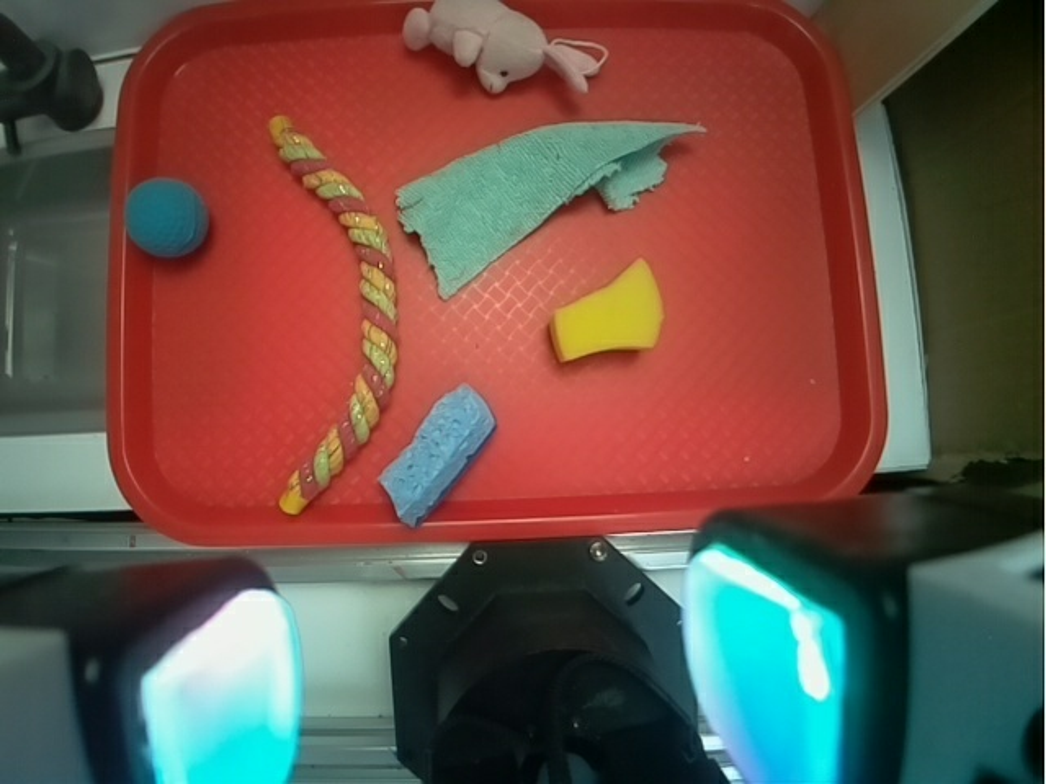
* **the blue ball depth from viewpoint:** 10.1 inches
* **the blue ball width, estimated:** 1.6 inches
